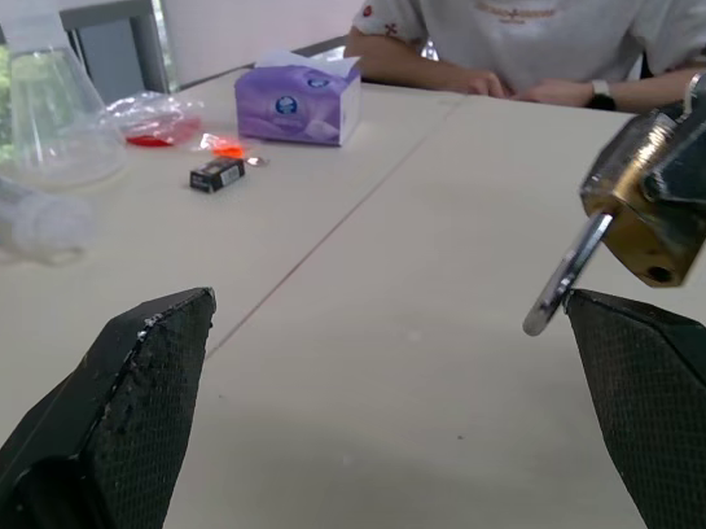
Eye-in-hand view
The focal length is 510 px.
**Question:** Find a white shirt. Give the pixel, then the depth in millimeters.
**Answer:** <551, 17>, 811 mm

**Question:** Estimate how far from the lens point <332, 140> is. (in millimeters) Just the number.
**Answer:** 532

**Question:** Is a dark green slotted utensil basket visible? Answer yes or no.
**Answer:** No

